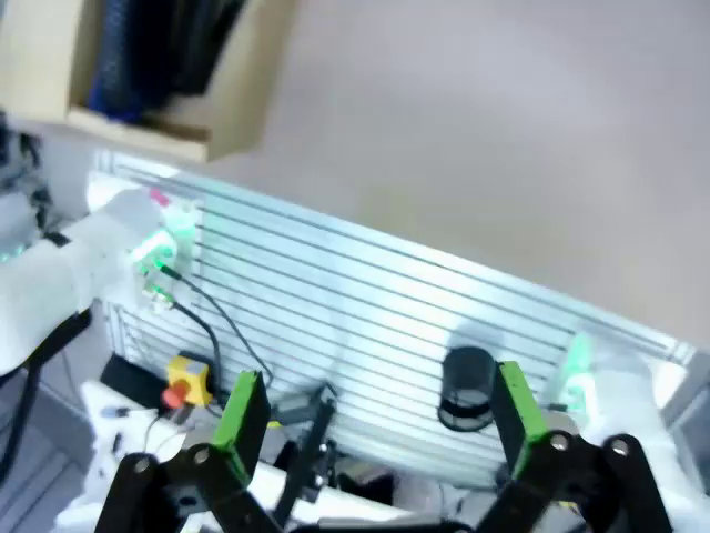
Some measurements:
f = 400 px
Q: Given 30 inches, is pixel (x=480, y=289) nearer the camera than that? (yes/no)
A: yes
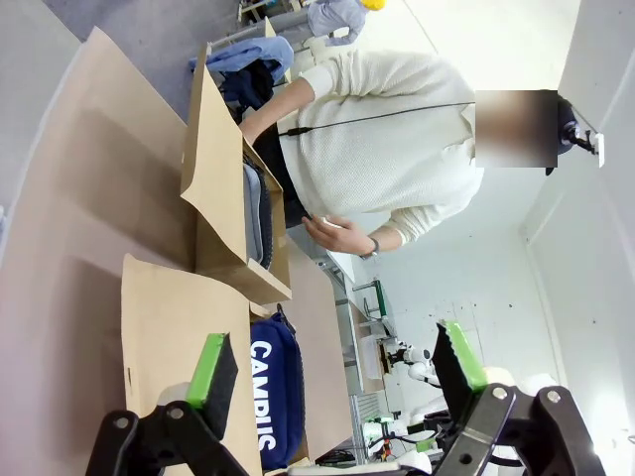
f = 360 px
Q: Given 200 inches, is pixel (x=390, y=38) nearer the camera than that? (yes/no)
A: yes
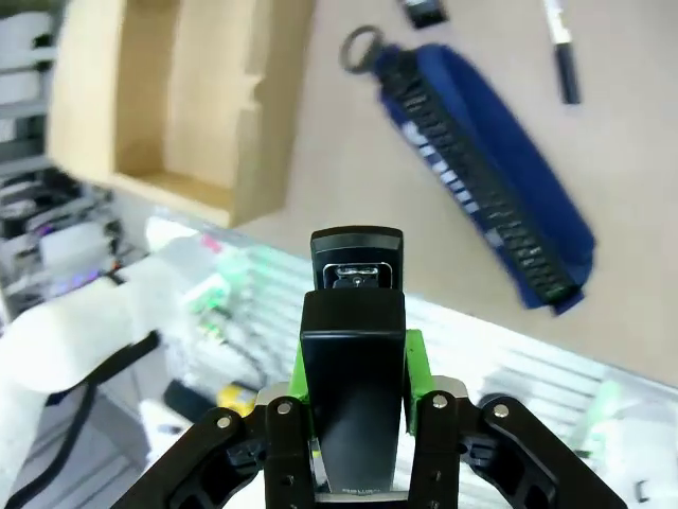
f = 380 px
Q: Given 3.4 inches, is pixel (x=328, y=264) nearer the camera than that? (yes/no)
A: no
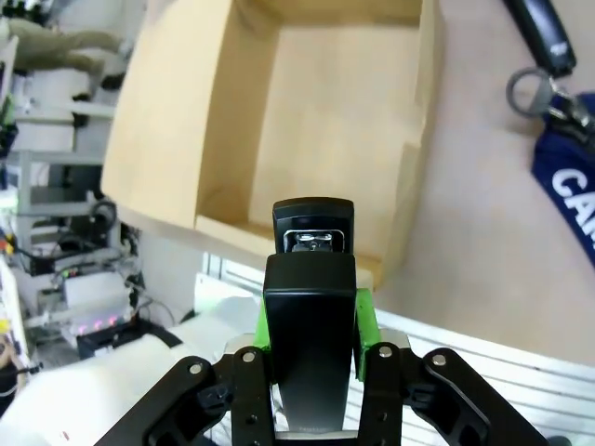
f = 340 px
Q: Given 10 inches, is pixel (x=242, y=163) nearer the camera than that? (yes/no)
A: no
